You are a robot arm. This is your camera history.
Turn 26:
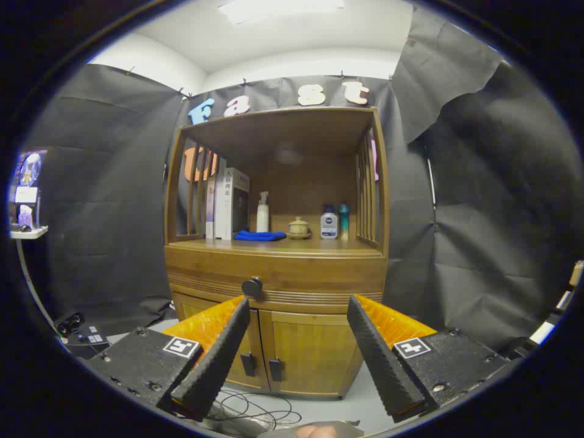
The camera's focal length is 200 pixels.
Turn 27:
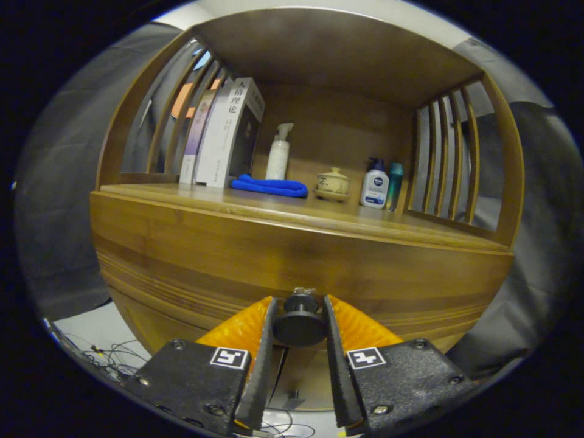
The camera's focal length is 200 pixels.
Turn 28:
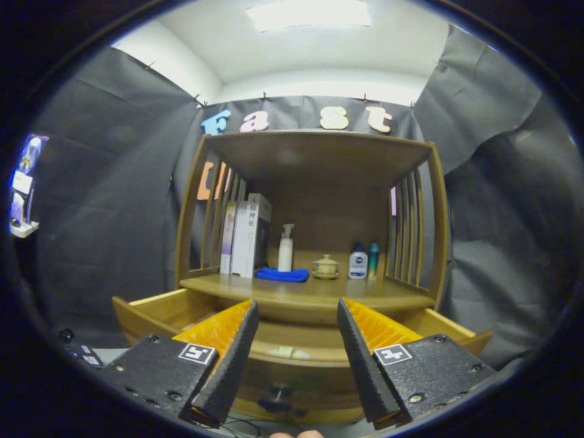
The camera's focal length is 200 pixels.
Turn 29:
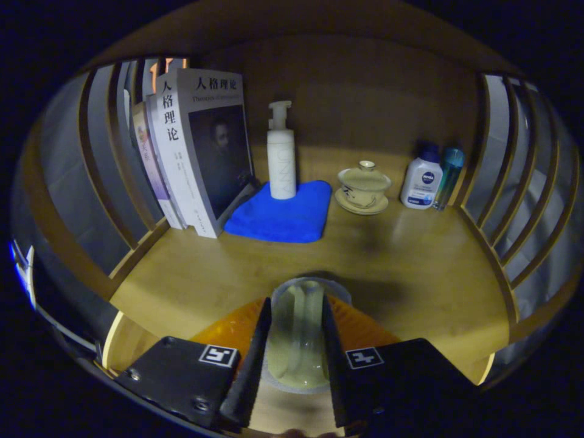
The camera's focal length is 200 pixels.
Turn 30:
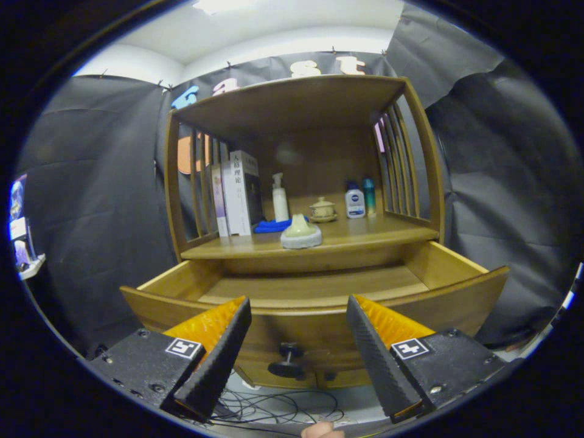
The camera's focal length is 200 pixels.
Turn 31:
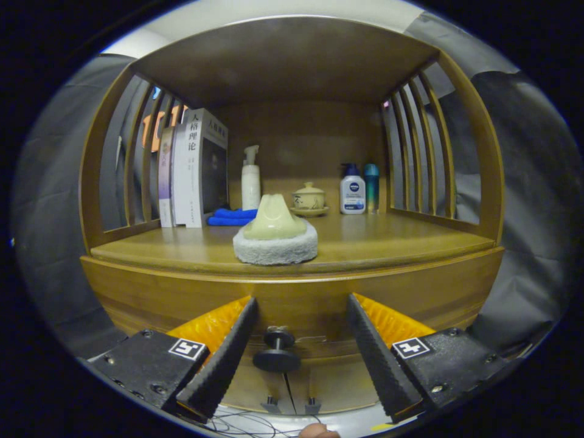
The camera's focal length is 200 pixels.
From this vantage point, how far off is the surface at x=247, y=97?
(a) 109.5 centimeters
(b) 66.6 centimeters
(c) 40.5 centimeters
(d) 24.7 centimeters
c
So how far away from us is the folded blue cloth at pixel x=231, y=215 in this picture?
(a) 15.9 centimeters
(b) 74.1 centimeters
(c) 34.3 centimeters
c
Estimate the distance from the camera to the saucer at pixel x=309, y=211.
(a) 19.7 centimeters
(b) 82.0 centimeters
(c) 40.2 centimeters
c
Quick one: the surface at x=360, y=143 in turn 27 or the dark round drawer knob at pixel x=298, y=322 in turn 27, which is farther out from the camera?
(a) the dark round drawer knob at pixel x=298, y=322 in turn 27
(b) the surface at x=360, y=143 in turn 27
b
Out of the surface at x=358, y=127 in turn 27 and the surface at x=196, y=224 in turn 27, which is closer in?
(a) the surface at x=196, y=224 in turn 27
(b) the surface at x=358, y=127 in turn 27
a
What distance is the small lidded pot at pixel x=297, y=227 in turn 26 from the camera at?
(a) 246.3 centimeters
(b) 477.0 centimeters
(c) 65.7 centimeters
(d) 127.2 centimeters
c
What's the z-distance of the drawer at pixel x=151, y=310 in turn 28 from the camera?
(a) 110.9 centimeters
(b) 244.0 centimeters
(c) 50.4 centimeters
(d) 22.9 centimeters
d
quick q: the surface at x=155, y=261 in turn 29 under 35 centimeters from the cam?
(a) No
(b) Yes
b
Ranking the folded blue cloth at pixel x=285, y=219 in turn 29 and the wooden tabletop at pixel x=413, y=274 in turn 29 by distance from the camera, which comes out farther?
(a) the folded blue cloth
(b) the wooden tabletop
a
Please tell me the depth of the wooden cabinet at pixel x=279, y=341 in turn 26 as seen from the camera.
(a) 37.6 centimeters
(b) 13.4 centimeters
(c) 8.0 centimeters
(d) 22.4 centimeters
a
